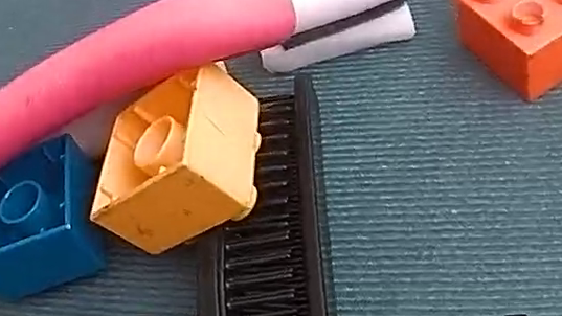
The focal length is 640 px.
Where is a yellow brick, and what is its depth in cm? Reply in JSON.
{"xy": [175, 173], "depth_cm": 12.4}
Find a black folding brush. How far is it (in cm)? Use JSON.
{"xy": [269, 292], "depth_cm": 13.2}
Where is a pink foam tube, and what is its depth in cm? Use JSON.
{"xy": [98, 79], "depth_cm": 13.5}
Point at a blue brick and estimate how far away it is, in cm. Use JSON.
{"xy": [30, 223], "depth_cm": 14.7}
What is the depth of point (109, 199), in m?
0.130
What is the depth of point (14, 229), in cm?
14.9
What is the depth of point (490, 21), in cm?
16.3
